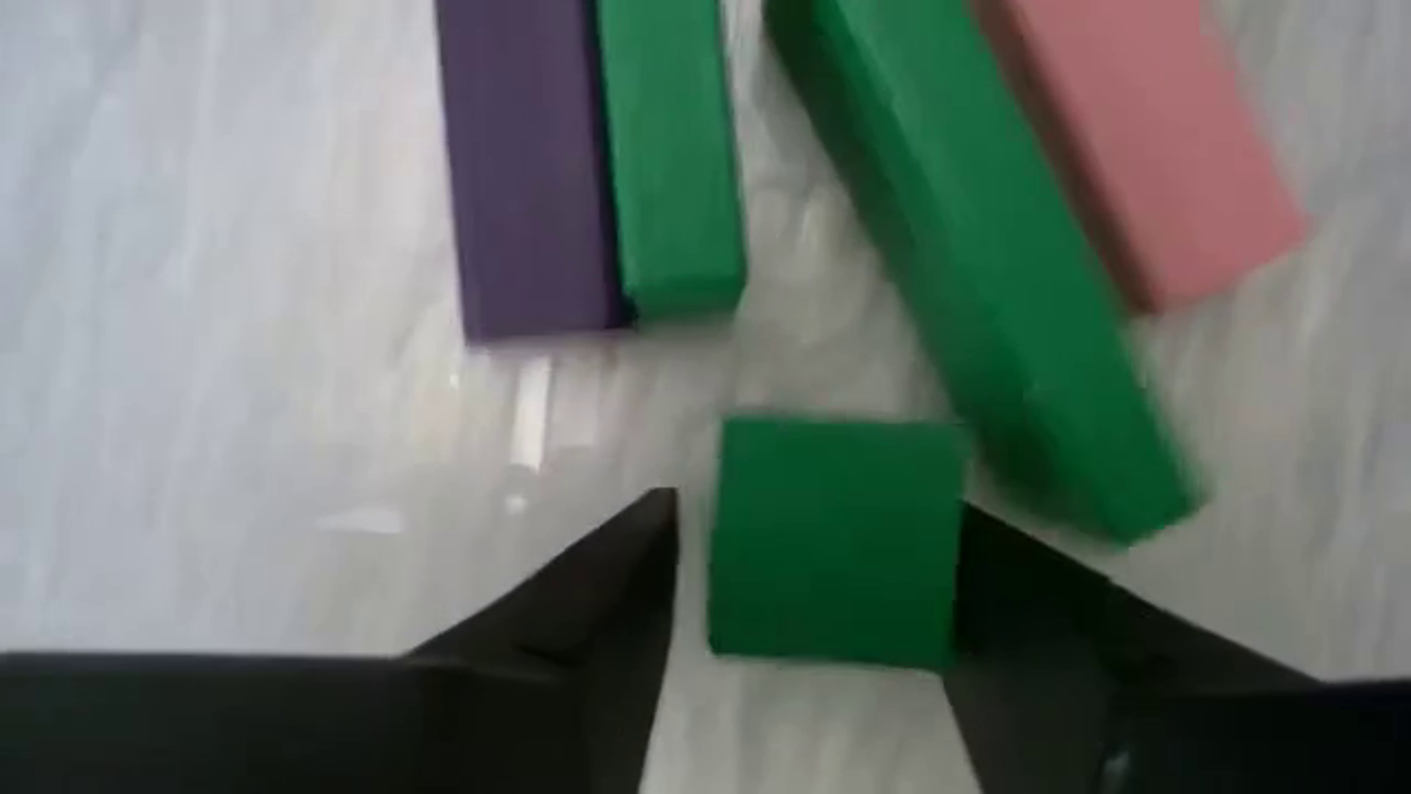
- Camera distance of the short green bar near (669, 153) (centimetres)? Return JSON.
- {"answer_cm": 8.9}
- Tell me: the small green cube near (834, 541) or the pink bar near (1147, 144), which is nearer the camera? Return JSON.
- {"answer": "small green cube"}
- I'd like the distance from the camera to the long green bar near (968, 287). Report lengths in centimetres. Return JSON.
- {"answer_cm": 8.6}
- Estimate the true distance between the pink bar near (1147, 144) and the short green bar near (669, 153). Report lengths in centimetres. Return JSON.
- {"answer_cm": 6.8}
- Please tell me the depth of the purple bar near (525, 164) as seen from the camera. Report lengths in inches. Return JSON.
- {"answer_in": 3.9}
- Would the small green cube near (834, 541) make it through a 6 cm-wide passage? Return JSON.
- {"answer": true}
